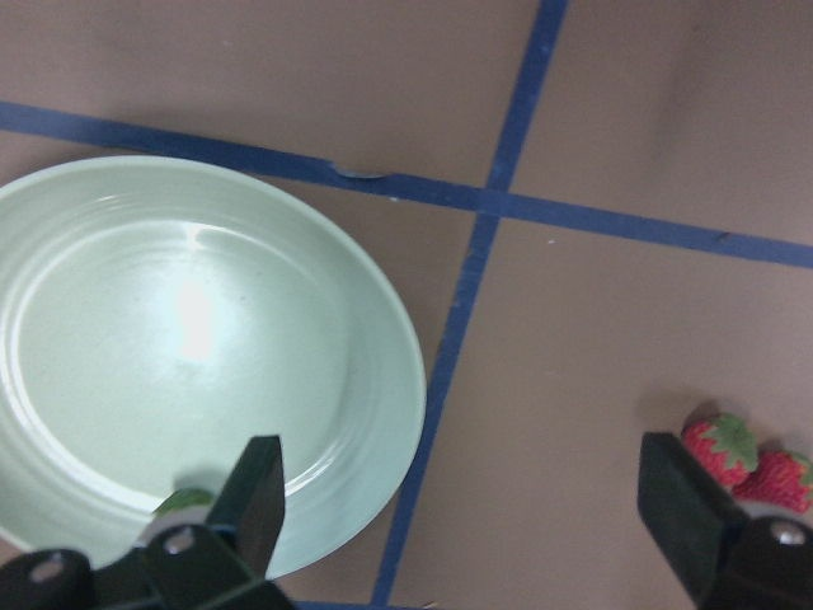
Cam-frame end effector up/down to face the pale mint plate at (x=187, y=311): up
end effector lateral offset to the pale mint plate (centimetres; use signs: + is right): -10.2
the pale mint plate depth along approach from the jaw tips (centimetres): 7.6
